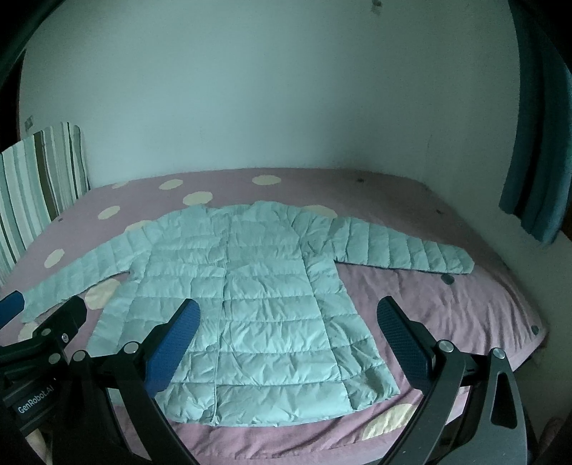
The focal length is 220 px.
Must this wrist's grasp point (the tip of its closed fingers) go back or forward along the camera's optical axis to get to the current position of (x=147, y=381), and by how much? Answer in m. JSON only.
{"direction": "back", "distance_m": 0.078}

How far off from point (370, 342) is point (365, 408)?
101 millimetres

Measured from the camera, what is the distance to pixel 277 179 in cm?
80.5

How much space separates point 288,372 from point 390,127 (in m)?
1.011

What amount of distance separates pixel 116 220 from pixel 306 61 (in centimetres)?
92.1

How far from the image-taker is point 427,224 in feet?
1.973

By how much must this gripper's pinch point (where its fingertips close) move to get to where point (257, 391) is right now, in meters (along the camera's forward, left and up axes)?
(0.077, 0.035, -0.136)

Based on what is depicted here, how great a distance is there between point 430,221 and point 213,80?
975 mm

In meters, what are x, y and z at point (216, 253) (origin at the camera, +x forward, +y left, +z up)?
(0.430, 0.145, -0.026)

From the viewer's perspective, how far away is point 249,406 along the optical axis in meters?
0.188

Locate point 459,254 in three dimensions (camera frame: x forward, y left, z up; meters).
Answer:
(0.453, -0.463, -0.037)

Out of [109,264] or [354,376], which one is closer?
[354,376]

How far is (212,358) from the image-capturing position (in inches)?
9.39

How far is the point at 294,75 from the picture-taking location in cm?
69.4

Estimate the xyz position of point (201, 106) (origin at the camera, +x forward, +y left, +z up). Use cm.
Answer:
(73.4, 35.3, 55.4)

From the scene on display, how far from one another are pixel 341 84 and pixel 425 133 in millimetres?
486

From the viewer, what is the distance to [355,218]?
1.835 ft

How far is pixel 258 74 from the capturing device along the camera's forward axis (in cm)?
68.5

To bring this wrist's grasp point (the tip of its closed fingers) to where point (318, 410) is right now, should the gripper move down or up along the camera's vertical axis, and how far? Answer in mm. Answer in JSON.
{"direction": "down", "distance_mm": 153}

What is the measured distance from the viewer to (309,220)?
55.0 centimetres

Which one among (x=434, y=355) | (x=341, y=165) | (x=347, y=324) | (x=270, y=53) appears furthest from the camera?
(x=341, y=165)

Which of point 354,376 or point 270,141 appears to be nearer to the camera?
point 354,376

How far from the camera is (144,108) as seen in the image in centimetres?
69.0

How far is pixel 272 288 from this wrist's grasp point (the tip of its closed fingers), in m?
0.237

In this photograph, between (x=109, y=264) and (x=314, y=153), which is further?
(x=314, y=153)

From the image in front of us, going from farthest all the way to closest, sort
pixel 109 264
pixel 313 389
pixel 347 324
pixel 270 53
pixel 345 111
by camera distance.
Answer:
1. pixel 345 111
2. pixel 270 53
3. pixel 109 264
4. pixel 347 324
5. pixel 313 389

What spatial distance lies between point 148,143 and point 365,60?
1.027 meters
